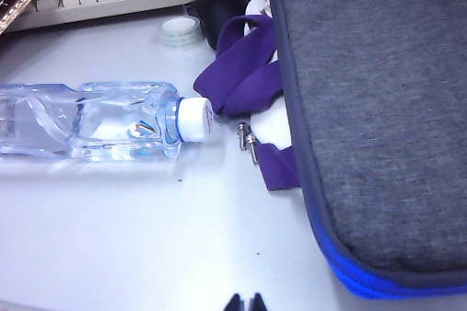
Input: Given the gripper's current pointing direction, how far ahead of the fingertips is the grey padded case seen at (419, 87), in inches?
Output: 6.6in
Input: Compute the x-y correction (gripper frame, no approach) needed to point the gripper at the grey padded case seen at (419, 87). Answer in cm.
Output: right 8.6cm, down 2.7cm
